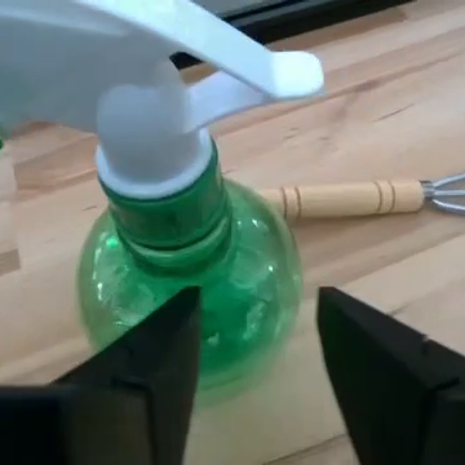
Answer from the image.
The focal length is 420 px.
Question: If the green spray bottle at <61, 62> is the target, which direction of camera turn would correct the aim, right or left?
Answer: left

Question: Which half, top or bottom, does the green spray bottle at <61, 62> occupy after the frame is given a three-quarter turn clockwise?
Answer: bottom

